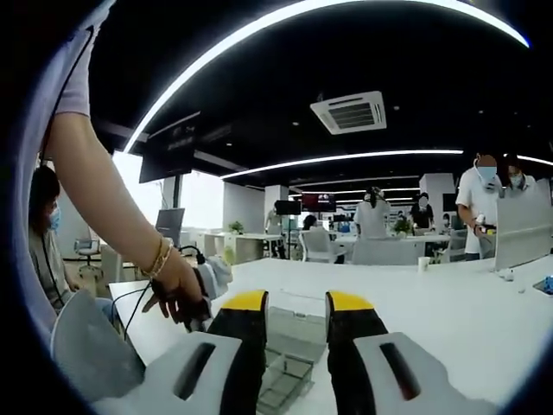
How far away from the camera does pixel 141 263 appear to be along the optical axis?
170 mm

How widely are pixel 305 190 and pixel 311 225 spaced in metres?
3.410

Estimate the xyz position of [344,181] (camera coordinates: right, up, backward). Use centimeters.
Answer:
(164.4, 90.3, -544.0)

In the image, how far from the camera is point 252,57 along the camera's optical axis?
4.869 feet

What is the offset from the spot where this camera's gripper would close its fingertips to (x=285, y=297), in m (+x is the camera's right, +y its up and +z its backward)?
(-0.032, -0.264, -0.492)

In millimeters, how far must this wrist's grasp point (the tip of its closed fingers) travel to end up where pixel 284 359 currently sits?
228

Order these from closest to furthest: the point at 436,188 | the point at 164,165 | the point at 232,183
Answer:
the point at 164,165 → the point at 436,188 → the point at 232,183

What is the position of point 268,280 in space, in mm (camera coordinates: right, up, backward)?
(-112, -338, -840)

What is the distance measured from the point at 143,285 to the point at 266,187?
5575 mm

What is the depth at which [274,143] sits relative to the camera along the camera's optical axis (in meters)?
3.681

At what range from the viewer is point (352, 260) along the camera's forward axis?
3.886ft

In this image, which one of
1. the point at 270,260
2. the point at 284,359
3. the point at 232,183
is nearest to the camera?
the point at 284,359

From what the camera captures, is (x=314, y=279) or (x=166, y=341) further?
(x=314, y=279)

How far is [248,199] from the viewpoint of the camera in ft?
19.633

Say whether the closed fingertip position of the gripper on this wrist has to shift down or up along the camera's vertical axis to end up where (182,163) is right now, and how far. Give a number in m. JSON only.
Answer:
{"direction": "up", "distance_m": 0.294}

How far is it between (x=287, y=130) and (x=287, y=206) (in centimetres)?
180.6

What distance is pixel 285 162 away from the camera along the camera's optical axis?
4496mm

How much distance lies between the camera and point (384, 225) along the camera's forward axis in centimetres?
231.4

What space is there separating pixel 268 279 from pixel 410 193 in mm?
6038

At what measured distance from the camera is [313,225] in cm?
246.0

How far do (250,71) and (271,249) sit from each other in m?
3.840

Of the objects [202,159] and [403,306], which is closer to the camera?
[403,306]

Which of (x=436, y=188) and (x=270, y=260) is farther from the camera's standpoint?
(x=436, y=188)

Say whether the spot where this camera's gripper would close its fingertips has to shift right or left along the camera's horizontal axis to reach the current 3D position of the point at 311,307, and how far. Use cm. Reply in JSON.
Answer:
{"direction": "right", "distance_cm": 5.5}

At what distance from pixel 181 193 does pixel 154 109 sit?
2.920m

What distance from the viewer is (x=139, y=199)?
3.165 meters

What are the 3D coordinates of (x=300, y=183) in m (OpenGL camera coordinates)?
(0.285, 0.863, -5.695)
